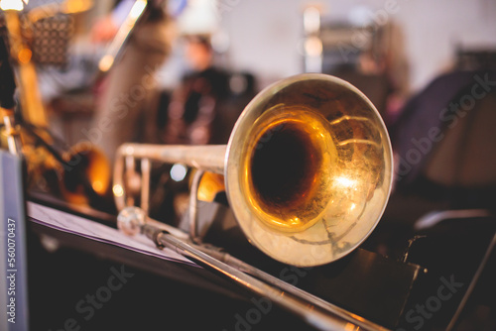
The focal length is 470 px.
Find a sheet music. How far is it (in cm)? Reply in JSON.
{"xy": [98, 233], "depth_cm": 58.3}
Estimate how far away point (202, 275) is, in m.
0.535
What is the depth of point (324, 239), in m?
0.578
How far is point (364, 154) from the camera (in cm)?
59.1
